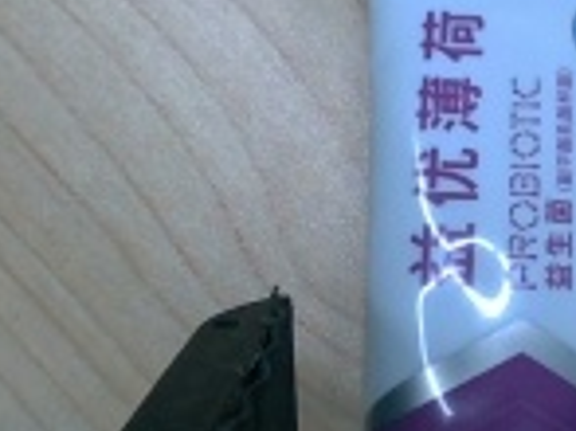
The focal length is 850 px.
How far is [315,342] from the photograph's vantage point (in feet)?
0.410

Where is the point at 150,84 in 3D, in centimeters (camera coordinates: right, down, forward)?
(-2.0, -2.0, 13.9)

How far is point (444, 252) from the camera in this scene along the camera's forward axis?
0.346ft

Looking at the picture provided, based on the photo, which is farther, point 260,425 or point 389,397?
point 389,397

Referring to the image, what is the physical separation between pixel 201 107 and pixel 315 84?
0.058ft

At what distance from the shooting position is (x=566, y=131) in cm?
10.9

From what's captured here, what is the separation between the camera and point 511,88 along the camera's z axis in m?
0.112

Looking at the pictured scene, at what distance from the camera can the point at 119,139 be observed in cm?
13.8

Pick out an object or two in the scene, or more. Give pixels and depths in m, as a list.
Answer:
- toothpaste tube (511, 346): 0.100 m

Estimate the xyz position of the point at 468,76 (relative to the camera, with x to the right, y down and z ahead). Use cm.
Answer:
(2.4, -1.8, 11.3)

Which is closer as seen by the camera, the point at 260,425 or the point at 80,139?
the point at 260,425

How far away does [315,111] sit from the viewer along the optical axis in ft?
0.436

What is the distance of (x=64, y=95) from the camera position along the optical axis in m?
0.141

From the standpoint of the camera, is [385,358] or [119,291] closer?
[385,358]

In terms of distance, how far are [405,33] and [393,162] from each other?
1.9cm

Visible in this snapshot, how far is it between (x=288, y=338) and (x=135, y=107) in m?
0.057

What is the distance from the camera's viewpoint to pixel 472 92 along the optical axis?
11.2cm

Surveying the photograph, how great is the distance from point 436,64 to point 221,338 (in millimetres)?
50
